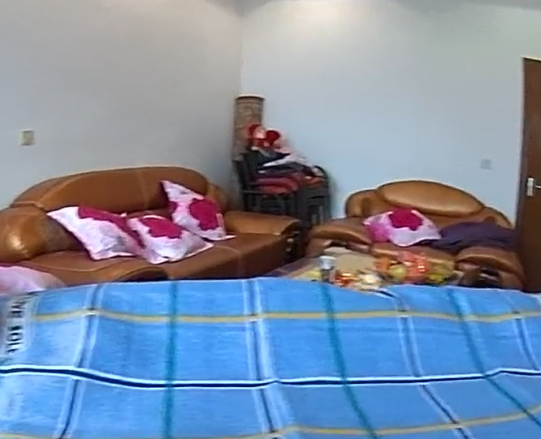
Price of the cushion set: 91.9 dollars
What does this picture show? It shows a room with two brown sofas holding pink-and-white cushions, a cluttered low table, stacked dark chairs in the corner, and a blue checked cloth filling the foreground.
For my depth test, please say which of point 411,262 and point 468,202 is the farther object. Checking point 411,262 against point 468,202, the farther from the camera turns out to be point 468,202.
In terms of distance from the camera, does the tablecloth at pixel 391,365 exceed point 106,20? no
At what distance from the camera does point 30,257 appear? Point 30,257 has a depth from the camera of 7.2 feet.
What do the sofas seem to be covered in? Brown leather or imitation leather
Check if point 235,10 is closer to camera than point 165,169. no
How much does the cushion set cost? The cushion set costs 91.9 dollars.
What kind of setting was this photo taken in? It was taken in what looks like a living room.
